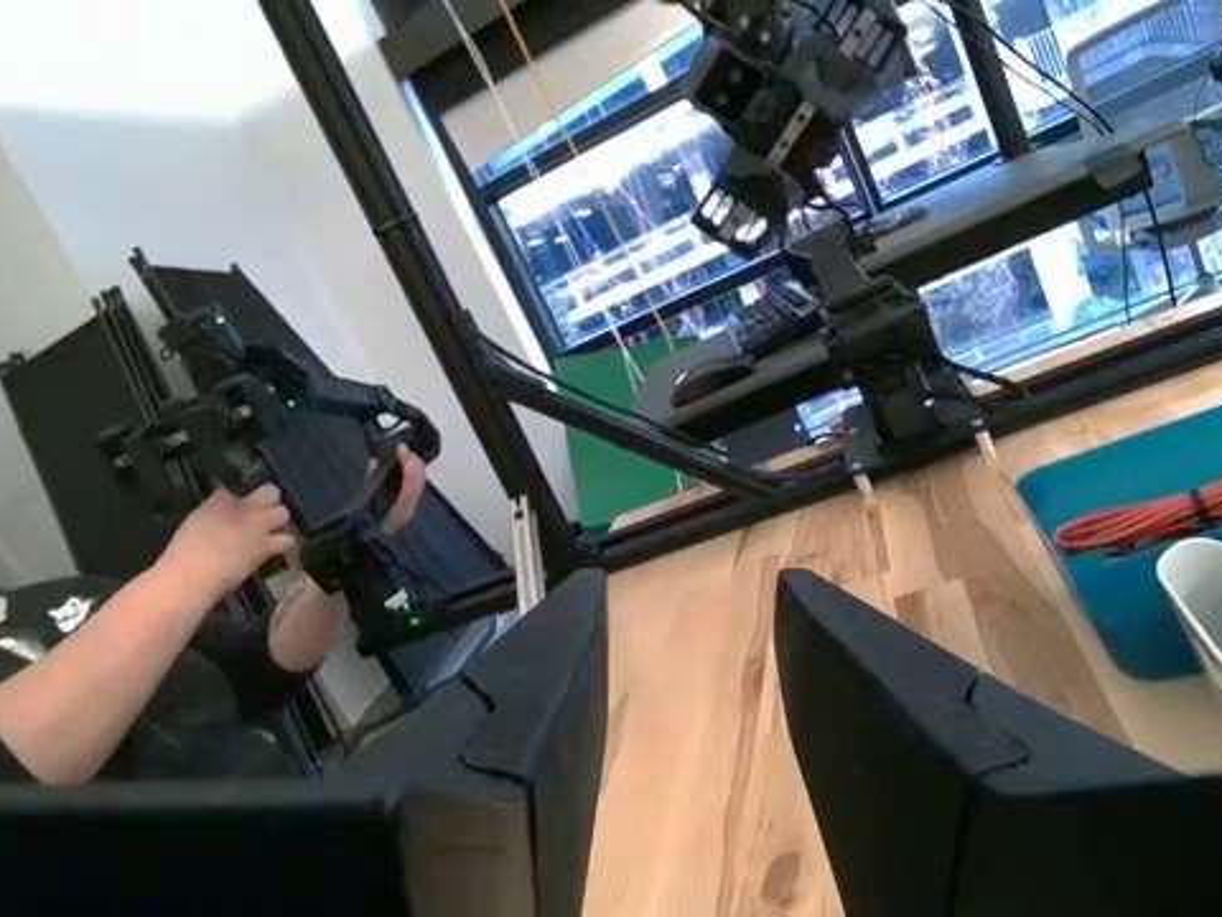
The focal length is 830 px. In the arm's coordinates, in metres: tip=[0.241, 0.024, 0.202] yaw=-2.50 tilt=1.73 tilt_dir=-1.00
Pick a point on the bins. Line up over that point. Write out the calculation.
Bins: pixel (1205, 444)
Where the gripper would land: below the image
Offset right in the image: about 0.252 m
Offset up in the image: about 0.321 m
Image right, in the arm's axes = (cos(yaw), sin(yaw)) = (cos(-2.50), sin(-2.50)) = (-0.801, -0.598)
Image up, in the arm's axes = (-sin(yaw), cos(yaw)) = (0.598, -0.801)
Move = offset right * image right + offset up * image up = 0.252 * (-0.801, -0.598) + 0.321 * (0.598, -0.801) = (-0.010, -0.408) m
New position = tip + move = (0.241, 0.024) + (-0.010, -0.408) = (0.231, -0.384) m
Distance to move = sqrt((-0.010)^2 + (-0.408)^2) = 0.408 m
Lined up before the move (within 0.02 m)? 0.408 >= 0.02, so no
